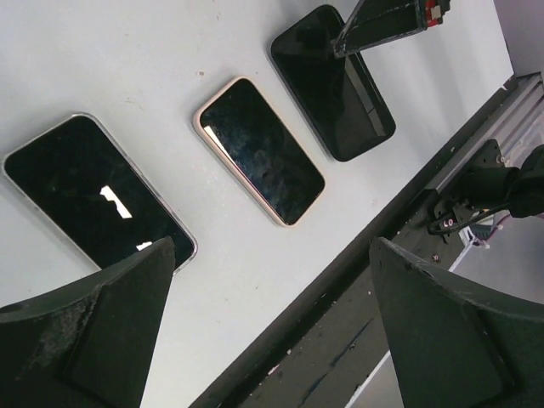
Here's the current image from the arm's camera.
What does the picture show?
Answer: Dark-screened, phone-like devices lie on a white table, with black gripper fingers at the bottom of the view and other dark equipment at the right.
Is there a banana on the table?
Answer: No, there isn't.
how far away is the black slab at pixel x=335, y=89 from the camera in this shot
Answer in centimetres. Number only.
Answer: 37.6
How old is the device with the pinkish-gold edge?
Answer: Can't tell from the photo.
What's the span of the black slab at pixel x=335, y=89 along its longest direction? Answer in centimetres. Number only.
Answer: 16.5
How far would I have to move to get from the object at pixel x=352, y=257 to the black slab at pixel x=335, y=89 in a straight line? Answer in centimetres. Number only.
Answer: 20.1
